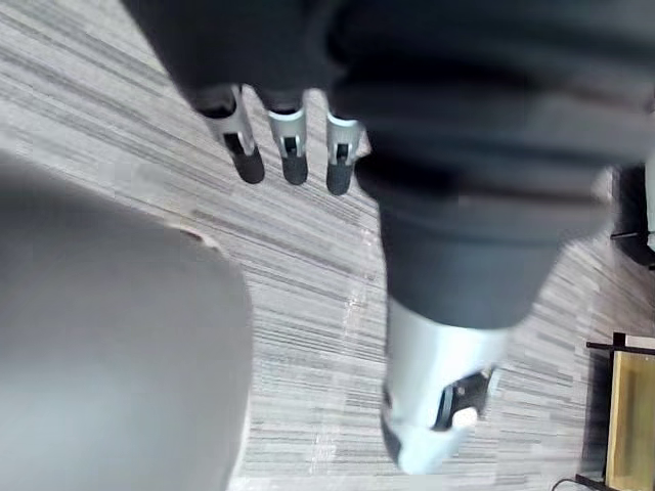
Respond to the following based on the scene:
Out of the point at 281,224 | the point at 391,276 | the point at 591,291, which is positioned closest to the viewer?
the point at 391,276

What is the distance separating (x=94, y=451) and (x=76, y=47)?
0.550 m

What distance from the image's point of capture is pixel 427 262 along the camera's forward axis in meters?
0.072

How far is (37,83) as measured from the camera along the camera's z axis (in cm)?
41.0

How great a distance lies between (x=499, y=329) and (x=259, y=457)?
0.604 metres

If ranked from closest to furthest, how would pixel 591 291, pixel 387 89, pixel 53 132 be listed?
pixel 387 89 → pixel 53 132 → pixel 591 291

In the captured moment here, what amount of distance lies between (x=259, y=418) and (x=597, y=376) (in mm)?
1190

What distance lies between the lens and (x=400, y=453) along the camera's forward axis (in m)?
0.117

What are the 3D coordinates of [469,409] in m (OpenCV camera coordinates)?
(0.042, 0.048, 0.097)

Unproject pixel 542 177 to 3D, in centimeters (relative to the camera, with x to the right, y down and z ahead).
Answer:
(3.8, -1.4, 5.7)

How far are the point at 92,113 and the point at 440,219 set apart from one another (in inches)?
22.12

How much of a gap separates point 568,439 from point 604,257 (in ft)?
2.082

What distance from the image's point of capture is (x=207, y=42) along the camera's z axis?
0.071 meters

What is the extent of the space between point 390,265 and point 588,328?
1.315 metres

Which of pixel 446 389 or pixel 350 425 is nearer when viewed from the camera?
pixel 446 389

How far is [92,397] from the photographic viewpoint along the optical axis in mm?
124

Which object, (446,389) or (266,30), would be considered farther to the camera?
(446,389)

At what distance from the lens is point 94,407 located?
0.124 meters

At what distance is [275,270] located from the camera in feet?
1.889

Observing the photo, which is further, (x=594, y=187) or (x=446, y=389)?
(x=446, y=389)

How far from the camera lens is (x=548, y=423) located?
93.6cm

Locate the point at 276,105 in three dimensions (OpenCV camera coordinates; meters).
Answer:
(-0.024, -0.061, 0.127)

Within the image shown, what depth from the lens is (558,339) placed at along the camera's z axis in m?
0.963
